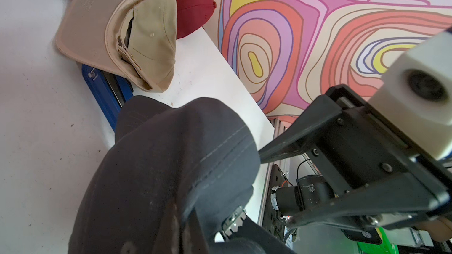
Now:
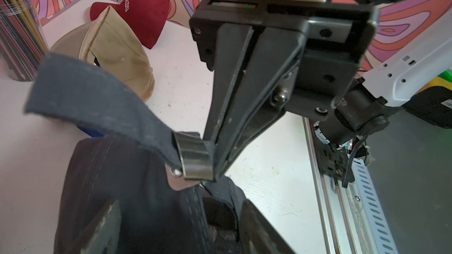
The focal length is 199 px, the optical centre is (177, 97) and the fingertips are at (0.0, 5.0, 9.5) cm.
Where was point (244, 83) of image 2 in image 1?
[360, 192]
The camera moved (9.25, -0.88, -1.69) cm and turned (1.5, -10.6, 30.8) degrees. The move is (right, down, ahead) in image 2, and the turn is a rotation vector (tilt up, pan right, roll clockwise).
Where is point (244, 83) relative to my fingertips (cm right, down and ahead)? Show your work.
Same point in image 1: (360, 192)
Lens distortion: small
Without the rotation = (360, 192) rotated by (-1.5, 10.6, -30.8) degrees = (478, 76)
Shift in x = 478 − 244 = 234 px
Pixels from centre = 478 − 177 = 301 px
Depth = (focal length × move right − pixels from centre × move ahead) / shift = (199 × 9.25 − 301 × (-1.69)) / 234 = (1840.75 − (-508.69)) / 234 = 2349.44 / 234 = 10.0 cm
Right of the camera = (x − centre x) × depth / focal length = (244 − 177) × 10.0 / 199 = 3.4 cm
Down from the camera = (y − centre y) × depth / focal length = (83 − 97) × 10.0 / 199 = -0.7 cm
Offset = (right, down, depth) − fingertips = (3.4, -0.7, 10.0) − (0.0, 5.0, 9.5) = (3.4, -5.7, 0.5) cm
Between the fingers? no
